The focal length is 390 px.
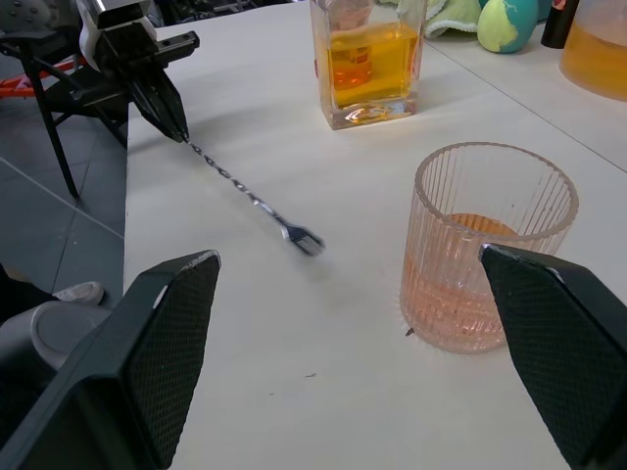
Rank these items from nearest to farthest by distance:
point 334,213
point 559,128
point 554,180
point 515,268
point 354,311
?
point 515,268 < point 554,180 < point 354,311 < point 334,213 < point 559,128

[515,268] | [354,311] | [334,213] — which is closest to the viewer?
[515,268]

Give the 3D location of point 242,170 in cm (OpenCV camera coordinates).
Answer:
(-6.3, -5.2, 33.6)

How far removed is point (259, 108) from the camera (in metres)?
0.413

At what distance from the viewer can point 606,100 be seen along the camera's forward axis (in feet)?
1.247

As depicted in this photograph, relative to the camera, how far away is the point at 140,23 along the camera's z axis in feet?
1.060

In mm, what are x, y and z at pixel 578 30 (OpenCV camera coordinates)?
(275, -208, 396)

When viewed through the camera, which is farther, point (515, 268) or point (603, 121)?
point (603, 121)

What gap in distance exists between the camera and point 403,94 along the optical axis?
1.198ft

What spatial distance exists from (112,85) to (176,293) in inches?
13.39

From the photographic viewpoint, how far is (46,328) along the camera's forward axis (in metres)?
0.376

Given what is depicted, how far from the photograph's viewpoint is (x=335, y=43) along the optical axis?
1.065 feet

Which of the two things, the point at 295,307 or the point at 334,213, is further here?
the point at 334,213

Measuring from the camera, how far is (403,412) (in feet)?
0.618

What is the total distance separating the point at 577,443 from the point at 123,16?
0.377 meters

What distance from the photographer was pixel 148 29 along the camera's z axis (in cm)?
33.0

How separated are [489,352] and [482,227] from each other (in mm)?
69

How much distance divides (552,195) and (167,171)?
29.4 cm

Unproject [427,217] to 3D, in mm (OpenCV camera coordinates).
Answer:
(48, -5, 162)

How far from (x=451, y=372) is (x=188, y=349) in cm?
16.4

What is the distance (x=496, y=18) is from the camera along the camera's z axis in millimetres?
441

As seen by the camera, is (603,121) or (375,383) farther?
(603,121)

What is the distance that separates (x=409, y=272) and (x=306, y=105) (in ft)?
0.887
